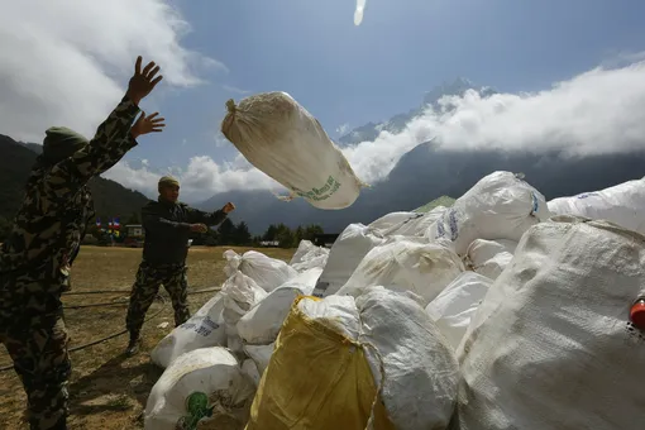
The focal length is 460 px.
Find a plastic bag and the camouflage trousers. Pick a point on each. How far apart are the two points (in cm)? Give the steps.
Plastic bag: pixel (406, 268), depth ≈ 229.2 cm
Camouflage trousers: pixel (151, 291), depth ≈ 385.0 cm
Offset in the image plane ≈ 188.2 cm
Depth offset = 385.0 − 229.2 = 155.8 cm
Straight-line distance = √(offset in the image plane² + depth offset²) = √(188.2² + 155.8²) = 244.3 cm
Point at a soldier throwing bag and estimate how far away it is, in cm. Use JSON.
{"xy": [166, 256], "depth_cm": 388.1}
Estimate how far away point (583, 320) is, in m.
1.421
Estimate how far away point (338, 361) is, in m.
1.563
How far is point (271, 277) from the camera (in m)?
3.630
